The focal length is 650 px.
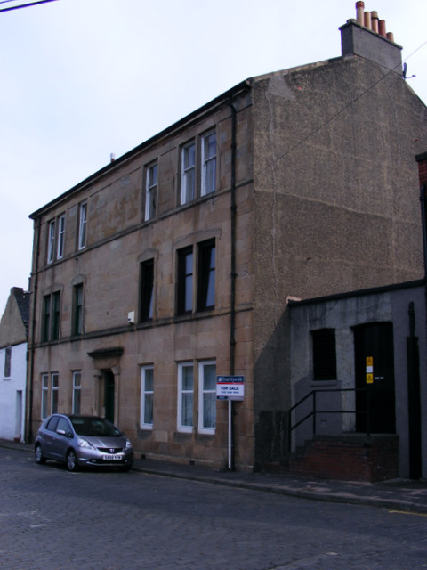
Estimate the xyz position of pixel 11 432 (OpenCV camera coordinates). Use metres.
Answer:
(-9.93, 7.22, 32.03)

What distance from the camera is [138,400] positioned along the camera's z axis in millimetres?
21453

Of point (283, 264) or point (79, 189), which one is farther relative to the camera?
point (79, 189)

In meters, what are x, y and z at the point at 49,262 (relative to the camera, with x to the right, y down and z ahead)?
(-7.39, -1.02, 29.41)

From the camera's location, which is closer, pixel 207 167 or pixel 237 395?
pixel 237 395

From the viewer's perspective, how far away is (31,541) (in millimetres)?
8305

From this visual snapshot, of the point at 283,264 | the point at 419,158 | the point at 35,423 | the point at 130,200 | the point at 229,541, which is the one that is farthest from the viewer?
the point at 35,423

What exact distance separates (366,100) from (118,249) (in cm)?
983

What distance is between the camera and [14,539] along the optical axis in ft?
27.8

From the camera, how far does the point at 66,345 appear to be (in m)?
26.8

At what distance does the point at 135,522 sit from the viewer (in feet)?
31.8

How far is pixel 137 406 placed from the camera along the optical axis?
2141 centimetres

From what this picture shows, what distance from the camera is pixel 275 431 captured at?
16.8 metres

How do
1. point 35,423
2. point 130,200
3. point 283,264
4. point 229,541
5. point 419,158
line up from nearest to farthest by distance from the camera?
point 229,541, point 419,158, point 283,264, point 130,200, point 35,423

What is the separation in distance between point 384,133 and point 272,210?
567cm

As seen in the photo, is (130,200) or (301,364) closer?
(301,364)

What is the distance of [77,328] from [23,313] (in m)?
8.27

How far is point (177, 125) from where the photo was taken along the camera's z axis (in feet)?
67.9

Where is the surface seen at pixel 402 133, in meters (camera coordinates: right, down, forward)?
(6.14, -4.92, 21.20)

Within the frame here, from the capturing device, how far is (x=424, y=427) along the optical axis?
1405 centimetres

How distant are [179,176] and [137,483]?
9930 millimetres

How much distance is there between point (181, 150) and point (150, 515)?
13229mm

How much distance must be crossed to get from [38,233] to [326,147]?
54.5 feet
